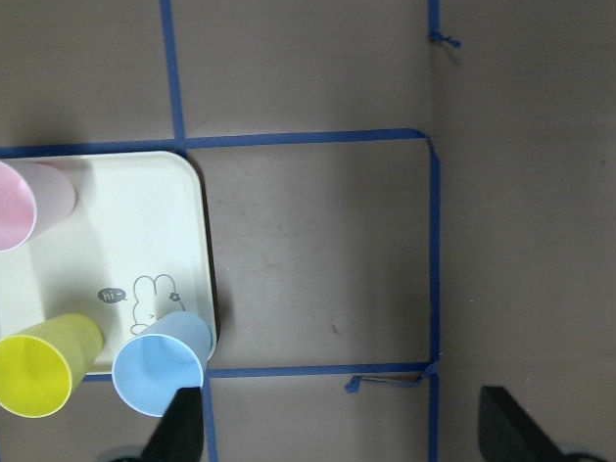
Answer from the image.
Measured in 3D, the distance from point (20, 181) to point (457, 215) is 41.8cm.
In the real scene, point (168, 38) and point (179, 420) are separated by 38.0cm, point to point.
From where the picture was taken, point (179, 420) is about 12.2cm away.
